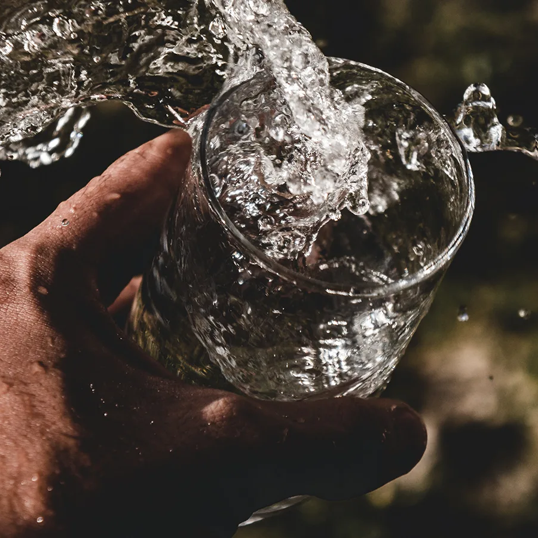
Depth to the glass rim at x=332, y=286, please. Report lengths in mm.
277 mm

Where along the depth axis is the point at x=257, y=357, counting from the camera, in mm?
309 mm

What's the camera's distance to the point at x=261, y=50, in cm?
34.0 cm

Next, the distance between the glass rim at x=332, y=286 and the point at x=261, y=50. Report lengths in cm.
9.8 cm

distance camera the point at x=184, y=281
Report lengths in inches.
12.1 in

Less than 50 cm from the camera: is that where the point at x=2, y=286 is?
yes

